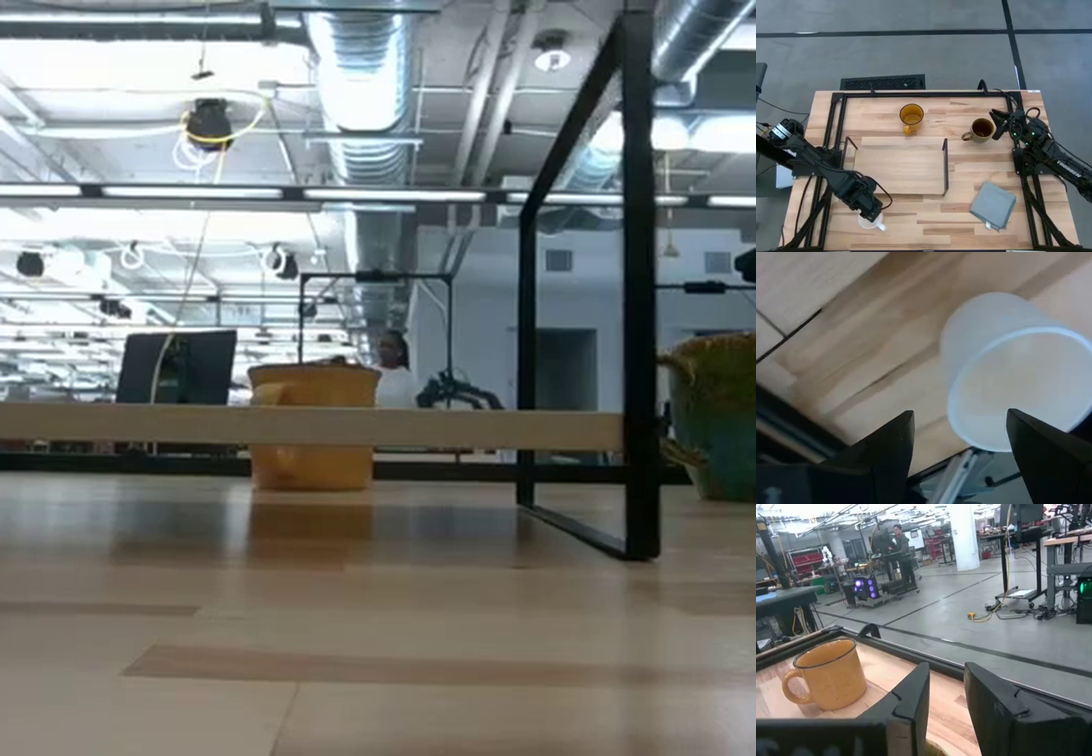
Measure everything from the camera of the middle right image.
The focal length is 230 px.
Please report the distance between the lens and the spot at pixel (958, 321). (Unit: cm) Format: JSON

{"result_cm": 15.7}

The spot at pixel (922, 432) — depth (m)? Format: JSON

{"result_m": 0.261}

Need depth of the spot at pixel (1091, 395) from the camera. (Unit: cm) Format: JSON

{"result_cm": 12.5}

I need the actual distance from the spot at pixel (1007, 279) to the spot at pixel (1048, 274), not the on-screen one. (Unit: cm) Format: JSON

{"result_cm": 3.2}

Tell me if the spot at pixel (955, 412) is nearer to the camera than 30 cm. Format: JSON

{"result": true}

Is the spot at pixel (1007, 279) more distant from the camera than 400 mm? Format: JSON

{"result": false}

